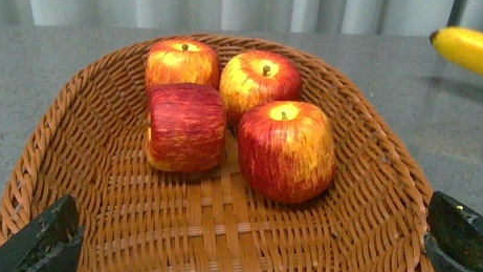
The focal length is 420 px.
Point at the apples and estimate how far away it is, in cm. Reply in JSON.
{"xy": [284, 150], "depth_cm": 26.2}
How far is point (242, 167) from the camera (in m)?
0.291
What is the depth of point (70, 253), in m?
0.092
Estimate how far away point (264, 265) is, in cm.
25.2
